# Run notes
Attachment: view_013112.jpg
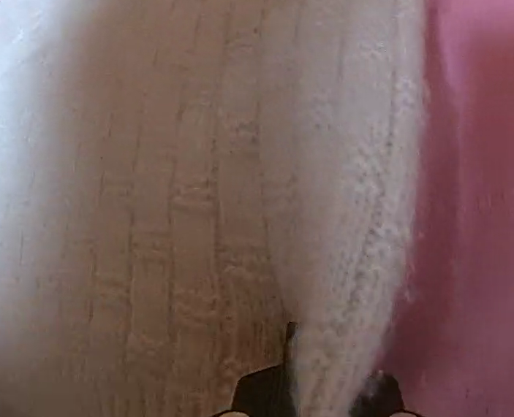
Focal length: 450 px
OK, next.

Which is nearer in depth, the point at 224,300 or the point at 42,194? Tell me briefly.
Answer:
The point at 224,300, it seems.
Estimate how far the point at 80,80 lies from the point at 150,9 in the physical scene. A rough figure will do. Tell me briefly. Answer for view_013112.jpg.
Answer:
roughly 0.05 meters
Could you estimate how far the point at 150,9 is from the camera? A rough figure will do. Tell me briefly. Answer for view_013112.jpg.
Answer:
0.20 meters from the camera.
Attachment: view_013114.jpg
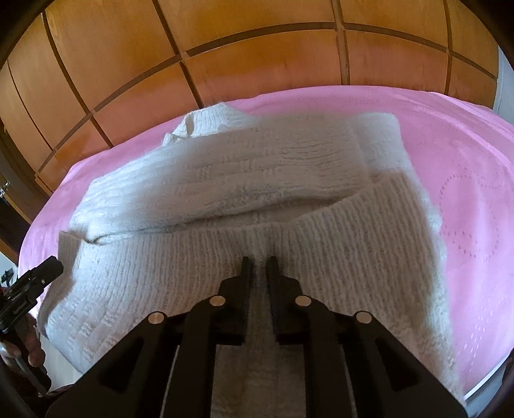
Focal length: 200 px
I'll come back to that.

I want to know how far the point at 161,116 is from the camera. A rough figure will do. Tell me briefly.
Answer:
About 0.47 meters.
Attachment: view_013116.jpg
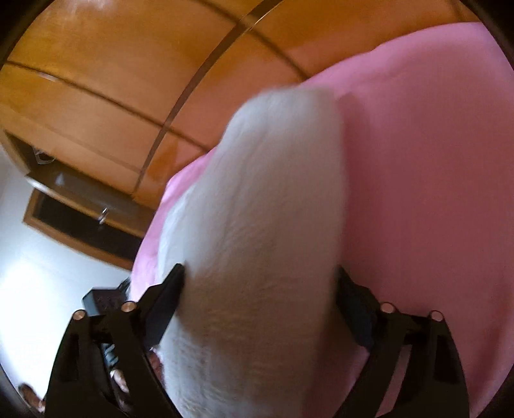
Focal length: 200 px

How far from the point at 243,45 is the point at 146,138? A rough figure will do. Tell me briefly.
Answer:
The distance is about 0.43 meters.
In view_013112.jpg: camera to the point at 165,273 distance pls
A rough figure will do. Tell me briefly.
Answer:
Around 0.14 meters.
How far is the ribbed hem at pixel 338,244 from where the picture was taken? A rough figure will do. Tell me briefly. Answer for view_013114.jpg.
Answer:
Approximately 0.11 meters.
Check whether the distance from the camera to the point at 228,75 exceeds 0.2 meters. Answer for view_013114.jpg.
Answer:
yes
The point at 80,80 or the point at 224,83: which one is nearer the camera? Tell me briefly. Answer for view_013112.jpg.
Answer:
That would be the point at 224,83.
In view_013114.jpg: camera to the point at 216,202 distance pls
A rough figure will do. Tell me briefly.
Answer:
Close to 0.15 meters.
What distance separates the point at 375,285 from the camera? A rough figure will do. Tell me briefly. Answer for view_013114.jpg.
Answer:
About 0.09 meters from the camera.
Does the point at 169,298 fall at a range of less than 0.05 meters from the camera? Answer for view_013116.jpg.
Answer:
no
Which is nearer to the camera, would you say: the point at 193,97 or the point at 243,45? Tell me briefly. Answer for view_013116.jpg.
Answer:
Looks like the point at 243,45.
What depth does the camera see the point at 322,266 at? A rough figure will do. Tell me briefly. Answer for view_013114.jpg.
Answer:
Depth: 0.11 meters.
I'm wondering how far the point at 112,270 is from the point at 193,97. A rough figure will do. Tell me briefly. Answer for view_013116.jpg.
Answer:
About 2.08 meters, straight-line.
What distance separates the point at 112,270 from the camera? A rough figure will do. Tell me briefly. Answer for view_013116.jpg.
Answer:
1.65 meters.
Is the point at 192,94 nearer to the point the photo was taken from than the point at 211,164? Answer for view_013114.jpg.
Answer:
no
